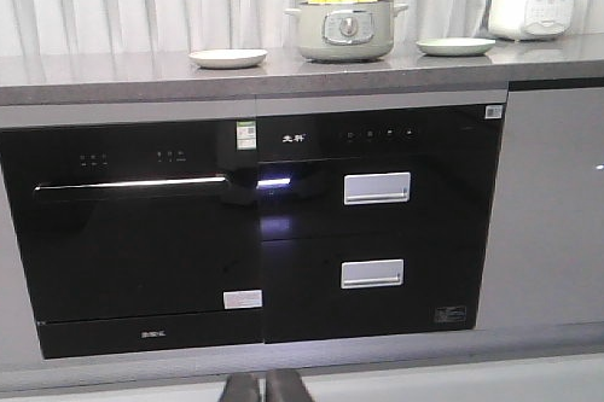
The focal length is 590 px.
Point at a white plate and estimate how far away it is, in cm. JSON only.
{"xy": [209, 58], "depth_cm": 142.5}
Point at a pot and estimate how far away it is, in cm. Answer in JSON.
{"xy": [336, 33], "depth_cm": 139.5}
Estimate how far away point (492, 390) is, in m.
1.56
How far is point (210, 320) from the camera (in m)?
1.58
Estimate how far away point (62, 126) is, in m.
1.33
